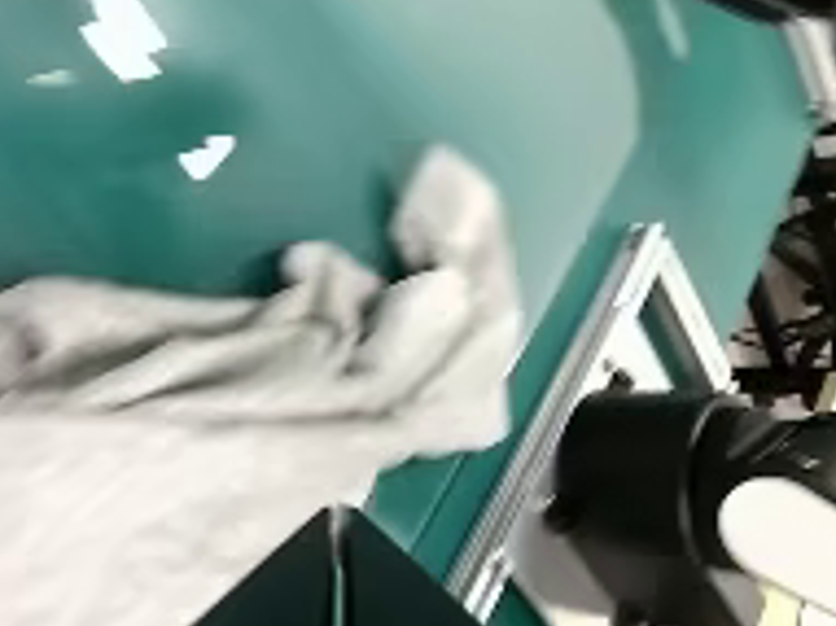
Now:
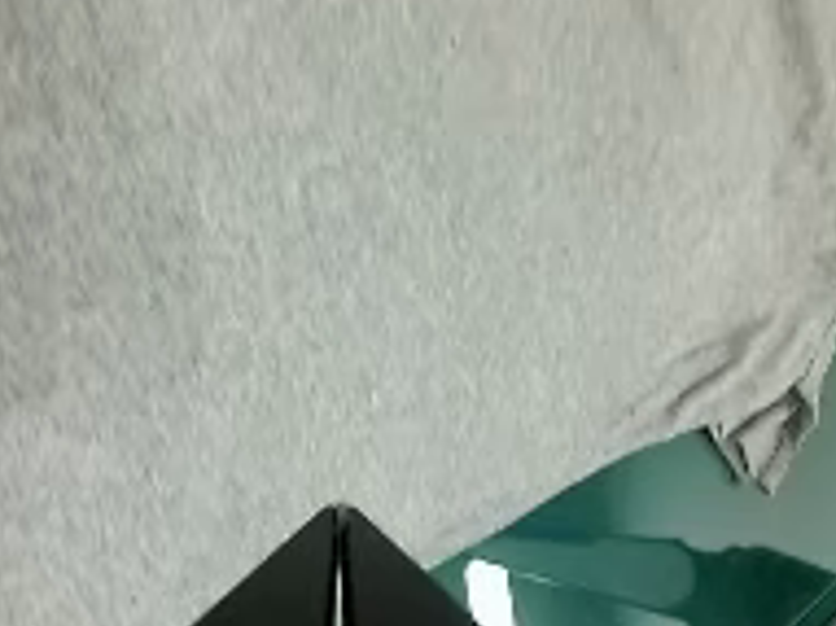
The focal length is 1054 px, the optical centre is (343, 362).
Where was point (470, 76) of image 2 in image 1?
out of view
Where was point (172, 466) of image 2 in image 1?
out of view
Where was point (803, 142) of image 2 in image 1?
out of view
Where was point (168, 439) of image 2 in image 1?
out of view
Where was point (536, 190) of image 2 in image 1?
out of view
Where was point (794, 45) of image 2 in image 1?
out of view
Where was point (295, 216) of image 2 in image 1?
out of view
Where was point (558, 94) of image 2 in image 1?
out of view
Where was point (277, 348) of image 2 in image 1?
out of view
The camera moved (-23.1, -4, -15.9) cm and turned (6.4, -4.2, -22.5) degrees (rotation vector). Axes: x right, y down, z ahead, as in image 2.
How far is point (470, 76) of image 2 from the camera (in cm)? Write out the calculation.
Same point in image 1: out of view, so can't triangulate
Depth by eye ≈ 37.1 cm
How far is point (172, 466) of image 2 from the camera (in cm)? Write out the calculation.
Same point in image 1: out of view, so can't triangulate
Depth by eye ≈ 32.9 cm
